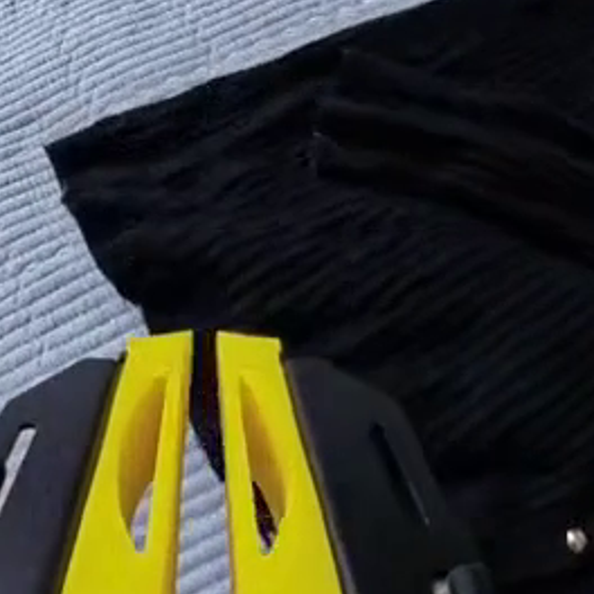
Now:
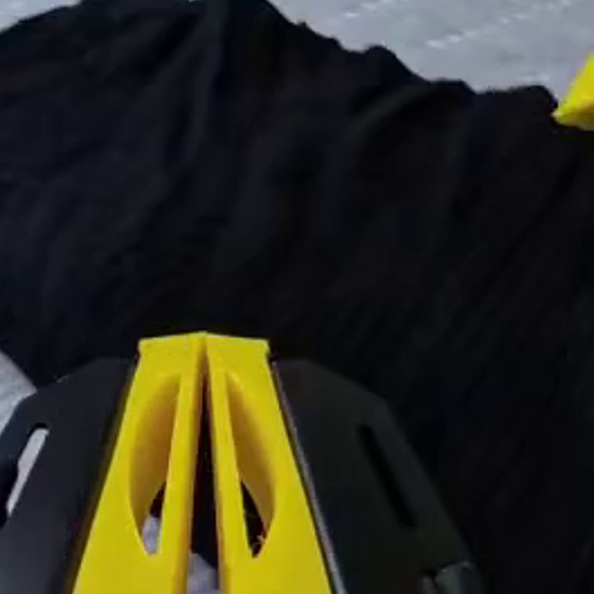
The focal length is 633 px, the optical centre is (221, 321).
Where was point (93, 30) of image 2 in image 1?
[513, 48]
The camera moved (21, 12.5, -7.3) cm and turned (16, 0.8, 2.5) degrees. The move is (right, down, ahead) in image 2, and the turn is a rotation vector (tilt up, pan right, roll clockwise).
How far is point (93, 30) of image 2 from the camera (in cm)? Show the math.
In image 1: (513, 48)
Lens distortion: too large to triangulate
Depth by eye ≈ 36.7 cm
